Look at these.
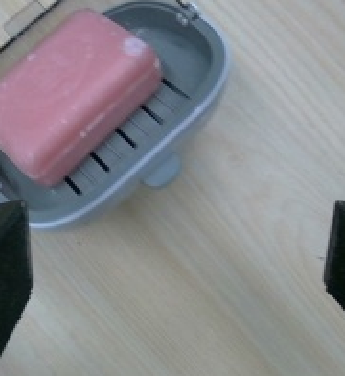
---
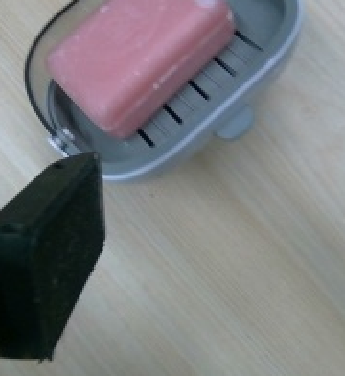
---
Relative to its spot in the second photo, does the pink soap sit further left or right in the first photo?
left

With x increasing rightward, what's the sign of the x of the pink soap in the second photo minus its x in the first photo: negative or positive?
positive

